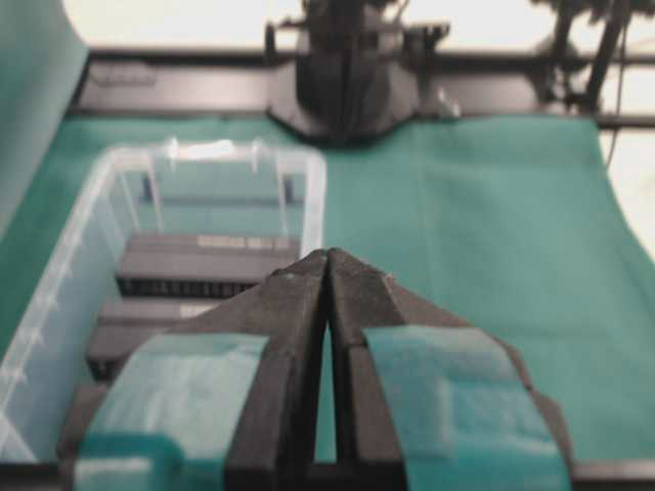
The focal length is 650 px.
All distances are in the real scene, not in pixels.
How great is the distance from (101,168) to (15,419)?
0.210m

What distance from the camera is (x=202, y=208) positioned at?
0.606 meters

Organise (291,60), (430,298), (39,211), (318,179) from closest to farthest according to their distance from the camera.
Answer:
1. (318,179)
2. (430,298)
3. (39,211)
4. (291,60)

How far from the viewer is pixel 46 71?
81.3 centimetres

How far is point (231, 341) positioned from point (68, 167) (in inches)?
29.04

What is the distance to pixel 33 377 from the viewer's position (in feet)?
1.400

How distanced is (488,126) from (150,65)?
48.5 cm

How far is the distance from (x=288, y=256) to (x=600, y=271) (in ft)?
1.115

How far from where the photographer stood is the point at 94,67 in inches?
36.93

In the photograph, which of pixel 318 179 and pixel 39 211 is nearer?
pixel 318 179

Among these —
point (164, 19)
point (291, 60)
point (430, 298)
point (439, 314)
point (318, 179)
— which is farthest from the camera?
point (164, 19)

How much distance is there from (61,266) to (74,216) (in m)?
0.048

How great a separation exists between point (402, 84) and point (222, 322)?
2.587ft

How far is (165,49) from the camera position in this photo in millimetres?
952

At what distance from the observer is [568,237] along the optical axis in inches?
27.55

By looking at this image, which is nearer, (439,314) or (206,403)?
(206,403)

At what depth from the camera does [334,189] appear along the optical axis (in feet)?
2.485

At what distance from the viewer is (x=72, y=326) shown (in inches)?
18.80

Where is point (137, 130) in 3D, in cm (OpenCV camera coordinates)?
(-22.8, -14.1, 83.0)

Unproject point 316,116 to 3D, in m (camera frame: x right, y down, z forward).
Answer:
(0.000, -0.156, 0.811)

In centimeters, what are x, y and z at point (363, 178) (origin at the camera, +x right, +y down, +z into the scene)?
(5.5, -7.4, 77.2)

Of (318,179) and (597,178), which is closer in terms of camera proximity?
(318,179)

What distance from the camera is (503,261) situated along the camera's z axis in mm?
676
